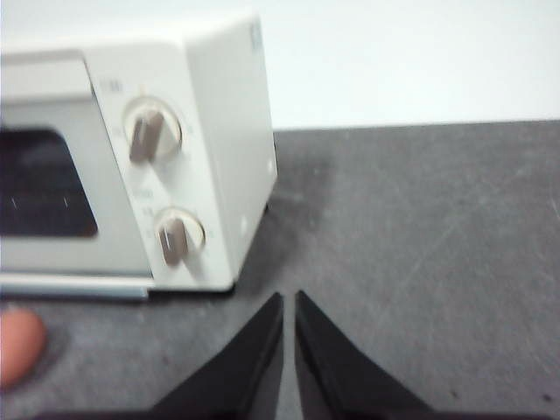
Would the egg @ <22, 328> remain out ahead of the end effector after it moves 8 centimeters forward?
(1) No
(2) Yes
(2)
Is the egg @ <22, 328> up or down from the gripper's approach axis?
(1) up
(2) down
(2)
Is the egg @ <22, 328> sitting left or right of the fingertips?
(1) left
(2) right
(1)
